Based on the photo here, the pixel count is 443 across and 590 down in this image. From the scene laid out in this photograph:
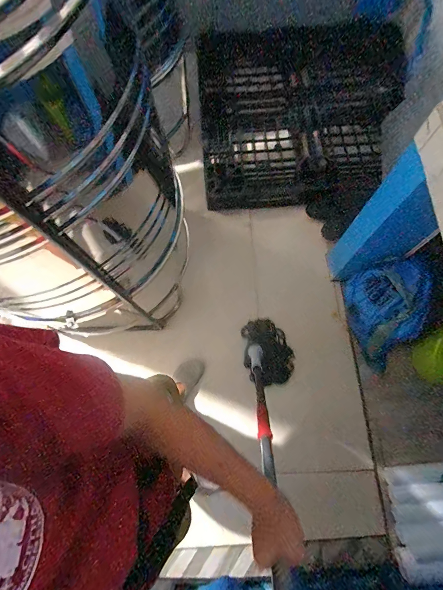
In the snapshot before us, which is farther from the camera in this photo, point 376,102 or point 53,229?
point 376,102

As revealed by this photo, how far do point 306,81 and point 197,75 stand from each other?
0.530 m

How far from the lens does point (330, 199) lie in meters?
1.498

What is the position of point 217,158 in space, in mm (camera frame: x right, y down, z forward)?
(-18, -664, 1512)

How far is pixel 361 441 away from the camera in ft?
4.223

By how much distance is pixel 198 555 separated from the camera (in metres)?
1.149

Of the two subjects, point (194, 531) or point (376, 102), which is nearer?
point (194, 531)

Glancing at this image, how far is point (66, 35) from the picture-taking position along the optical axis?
1.290 ft

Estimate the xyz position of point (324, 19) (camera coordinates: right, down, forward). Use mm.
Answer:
(458, -1225, 1384)

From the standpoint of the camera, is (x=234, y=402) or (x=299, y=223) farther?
(x=299, y=223)

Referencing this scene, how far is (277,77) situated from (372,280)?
1.104 metres

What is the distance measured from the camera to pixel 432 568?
1052mm

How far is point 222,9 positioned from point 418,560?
2.247 metres

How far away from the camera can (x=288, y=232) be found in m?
1.561

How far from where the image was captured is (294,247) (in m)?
1.566

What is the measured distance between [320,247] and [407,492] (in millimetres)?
1066

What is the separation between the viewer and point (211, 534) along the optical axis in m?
1.179

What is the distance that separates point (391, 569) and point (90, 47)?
1.570m

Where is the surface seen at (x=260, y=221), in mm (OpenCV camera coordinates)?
(194, -372, 1566)

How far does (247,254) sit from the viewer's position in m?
1.597

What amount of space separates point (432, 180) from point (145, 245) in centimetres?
72.1

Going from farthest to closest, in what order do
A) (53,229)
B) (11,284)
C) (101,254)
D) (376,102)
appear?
1. (376,102)
2. (11,284)
3. (101,254)
4. (53,229)

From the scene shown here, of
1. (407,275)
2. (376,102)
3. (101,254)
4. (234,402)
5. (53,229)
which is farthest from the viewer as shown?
(376,102)
